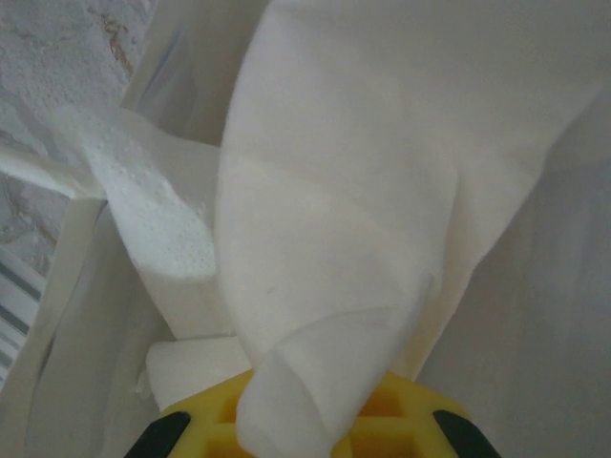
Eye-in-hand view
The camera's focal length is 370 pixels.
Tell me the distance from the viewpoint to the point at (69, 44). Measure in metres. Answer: approximately 0.332 meters
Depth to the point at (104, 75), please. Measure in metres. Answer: approximately 0.332 meters
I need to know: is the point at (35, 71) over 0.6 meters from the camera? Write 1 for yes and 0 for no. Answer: 0
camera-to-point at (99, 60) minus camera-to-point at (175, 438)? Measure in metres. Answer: approximately 0.276 meters
